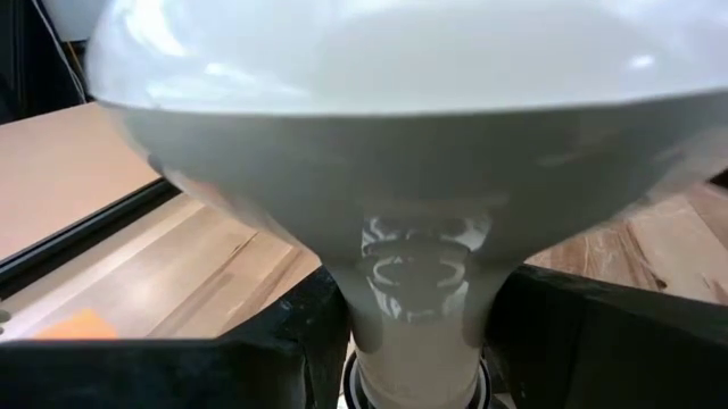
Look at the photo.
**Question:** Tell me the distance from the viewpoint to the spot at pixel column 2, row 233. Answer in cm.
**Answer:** 36.1

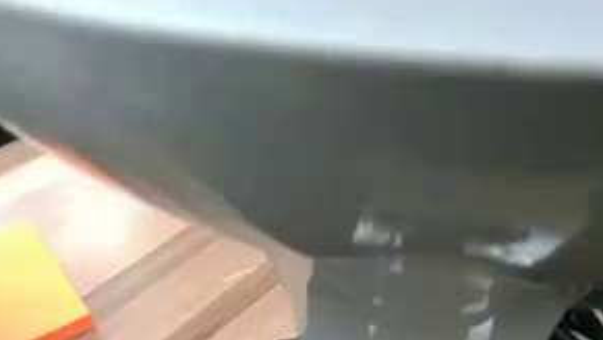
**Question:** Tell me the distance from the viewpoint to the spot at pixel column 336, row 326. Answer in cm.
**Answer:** 7.6

